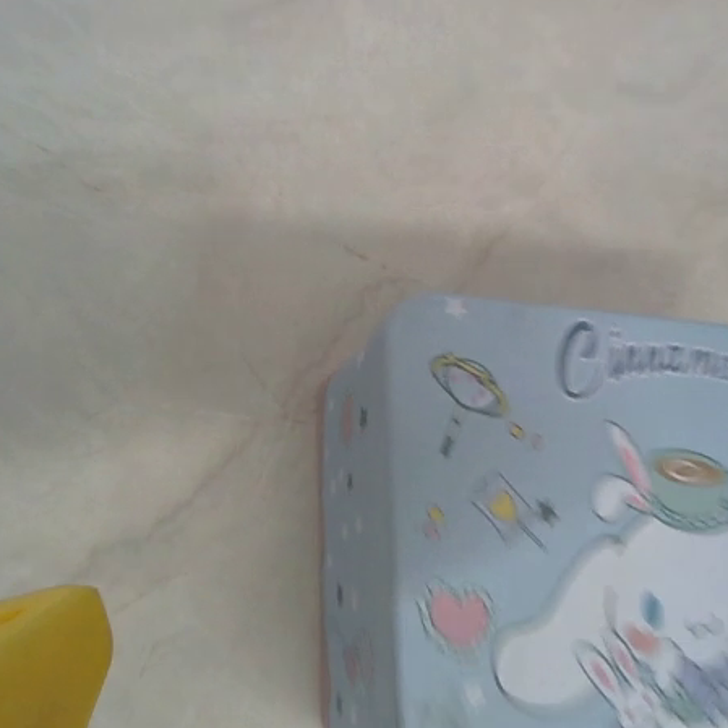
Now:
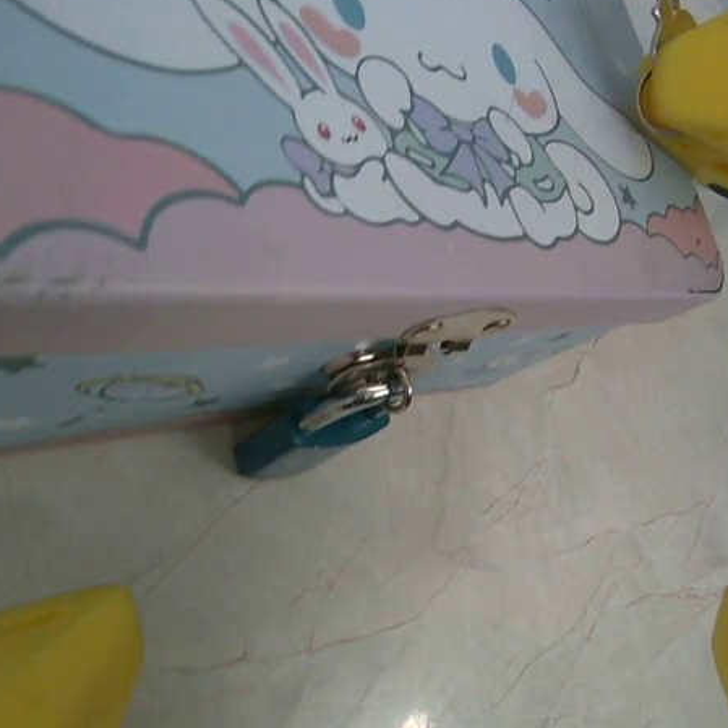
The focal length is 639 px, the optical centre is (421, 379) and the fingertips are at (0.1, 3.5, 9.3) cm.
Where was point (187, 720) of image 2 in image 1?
out of view
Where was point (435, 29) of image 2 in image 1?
[701, 594]
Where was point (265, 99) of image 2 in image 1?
[604, 706]
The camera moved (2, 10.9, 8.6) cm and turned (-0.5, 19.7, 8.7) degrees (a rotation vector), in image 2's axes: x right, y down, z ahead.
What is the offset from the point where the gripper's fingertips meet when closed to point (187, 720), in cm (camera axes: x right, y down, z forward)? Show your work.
In image 1: out of view, so can't triangulate
Depth ~ 11.6 cm
Right of the camera = (x - centre x) * depth / focal length = (187 - 421) * 11.6 / 639 = -4.2 cm
Down from the camera = (y - centre y) * depth / focal length = (720 - 379) * 11.6 / 639 = 6.2 cm
From the fingertips = (right, down, depth) - fingertips = (-4.2, 6.2, 11.6) - (0.1, 3.5, 9.3) = (-4.3, 2.7, 2.3) cm
If I closed now, would that point be between the fingertips? no
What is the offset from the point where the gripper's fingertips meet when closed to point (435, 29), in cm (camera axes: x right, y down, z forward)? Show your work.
In image 1: (701, 594)
Lens distortion: small
Without the rotation = (701, 594) rotated by (0.5, -19.7, -8.7) degrees = (491, 544)
Parallax in y = 544 - 29 = 515 px
Pixels from centre = 544 - 379 = 165 px
Depth = (focal length * move down - pixels from centre * move ahead) / parallax = (639 * 10.9 - 165 * 8.6) / 515 = (6965.1 - 1419) / 515 = 5546.1 / 515 = 10.8 cm
Right of the camera = (x - centre x) * depth / focal length = (435 - 421) * 10.8 / 639 = 0.2 cm
Down from the camera = (y - centre y) * depth / focal length = (29 - 379) * 10.8 / 639 = -5.9 cm
From the fingertips = (right, down, depth) - fingertips = (0.2, -5.9, 10.8) - (0.1, 3.5, 9.3) = (0.1, -9.4, 1.5) cm
If I closed now, would that point be between the fingertips? no
